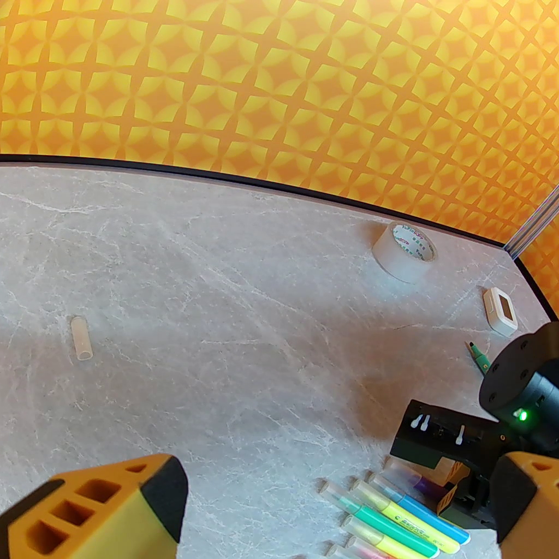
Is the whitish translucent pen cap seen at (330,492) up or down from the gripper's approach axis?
Down.
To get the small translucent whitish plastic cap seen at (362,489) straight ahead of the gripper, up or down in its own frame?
Down.
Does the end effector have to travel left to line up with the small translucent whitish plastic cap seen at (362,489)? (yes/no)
No.
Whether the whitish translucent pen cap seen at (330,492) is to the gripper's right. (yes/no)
Yes.
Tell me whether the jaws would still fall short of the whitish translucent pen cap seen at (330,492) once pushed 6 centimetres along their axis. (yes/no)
Yes.
